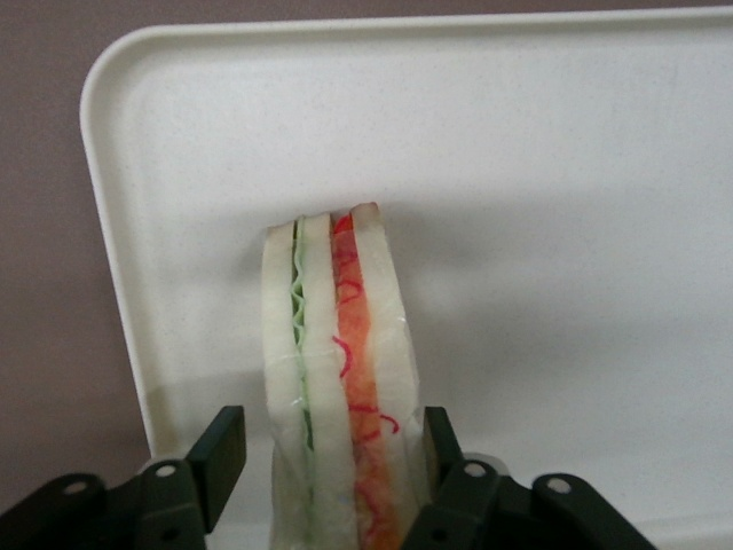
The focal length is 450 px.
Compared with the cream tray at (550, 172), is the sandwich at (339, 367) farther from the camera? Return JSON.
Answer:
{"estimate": false}
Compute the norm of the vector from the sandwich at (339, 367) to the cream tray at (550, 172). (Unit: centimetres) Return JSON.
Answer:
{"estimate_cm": 12.5}
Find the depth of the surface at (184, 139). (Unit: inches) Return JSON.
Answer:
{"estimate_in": 6.7}
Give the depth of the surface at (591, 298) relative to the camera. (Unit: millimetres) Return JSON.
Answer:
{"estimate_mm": 206}
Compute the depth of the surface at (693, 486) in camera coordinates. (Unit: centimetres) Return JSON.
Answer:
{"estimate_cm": 23.9}
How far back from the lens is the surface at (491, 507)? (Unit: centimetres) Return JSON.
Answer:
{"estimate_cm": 10.0}
